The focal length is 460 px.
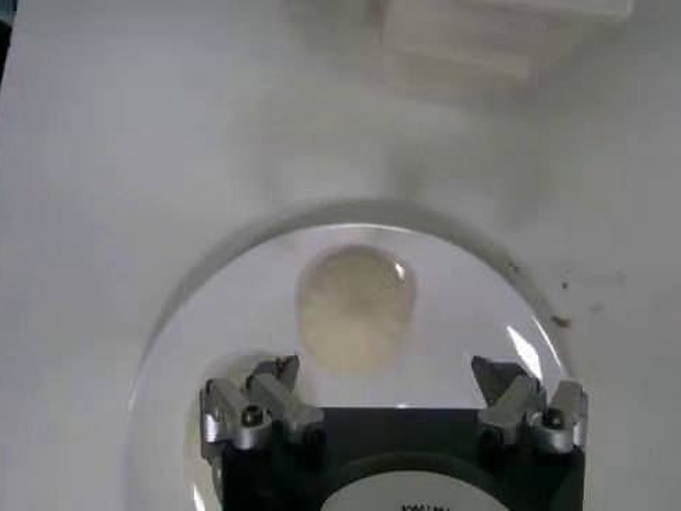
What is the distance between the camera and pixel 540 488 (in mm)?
132

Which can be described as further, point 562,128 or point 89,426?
point 562,128

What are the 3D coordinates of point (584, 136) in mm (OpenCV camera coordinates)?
(198, -96, 362)

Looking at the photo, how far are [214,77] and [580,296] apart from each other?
33.1 cm

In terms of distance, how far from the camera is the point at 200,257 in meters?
0.34

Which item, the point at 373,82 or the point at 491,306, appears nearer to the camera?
the point at 491,306

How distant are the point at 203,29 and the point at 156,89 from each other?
60 millimetres

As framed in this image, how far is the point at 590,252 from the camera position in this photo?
0.35 meters

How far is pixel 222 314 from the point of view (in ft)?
1.06

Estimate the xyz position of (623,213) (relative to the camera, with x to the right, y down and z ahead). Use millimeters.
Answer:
(227, -34, 355)

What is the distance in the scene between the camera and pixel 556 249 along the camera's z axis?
351mm

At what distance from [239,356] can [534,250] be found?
236 millimetres

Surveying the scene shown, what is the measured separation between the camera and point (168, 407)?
0.32m

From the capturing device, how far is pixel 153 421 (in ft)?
1.02

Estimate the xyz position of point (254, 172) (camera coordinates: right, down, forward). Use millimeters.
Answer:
(-65, -63, 354)

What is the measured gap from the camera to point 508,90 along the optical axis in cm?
36.6

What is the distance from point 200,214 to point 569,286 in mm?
288

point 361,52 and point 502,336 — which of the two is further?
point 361,52

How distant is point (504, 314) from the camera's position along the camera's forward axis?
331 mm

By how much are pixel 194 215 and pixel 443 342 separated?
207 mm

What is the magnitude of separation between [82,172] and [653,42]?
0.47 meters
